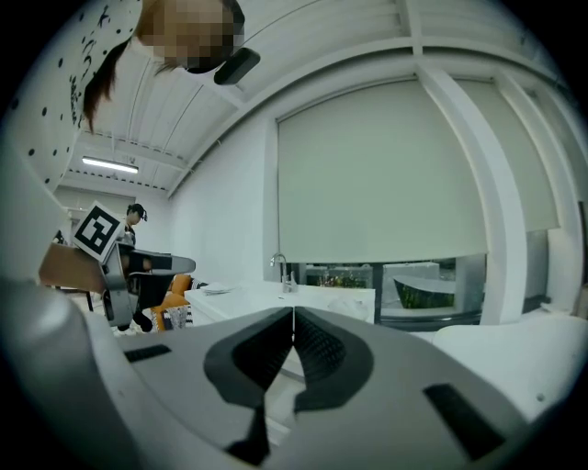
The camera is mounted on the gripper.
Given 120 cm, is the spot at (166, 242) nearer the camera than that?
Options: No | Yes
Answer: No
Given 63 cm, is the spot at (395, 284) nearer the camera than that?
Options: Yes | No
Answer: No
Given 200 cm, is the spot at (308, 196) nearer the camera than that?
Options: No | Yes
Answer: Yes
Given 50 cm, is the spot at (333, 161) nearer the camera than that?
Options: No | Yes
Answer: No
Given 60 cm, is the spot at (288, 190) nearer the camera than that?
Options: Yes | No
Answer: No
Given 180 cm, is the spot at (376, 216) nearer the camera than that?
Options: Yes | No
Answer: Yes
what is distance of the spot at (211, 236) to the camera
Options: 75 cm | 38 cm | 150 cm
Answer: 150 cm
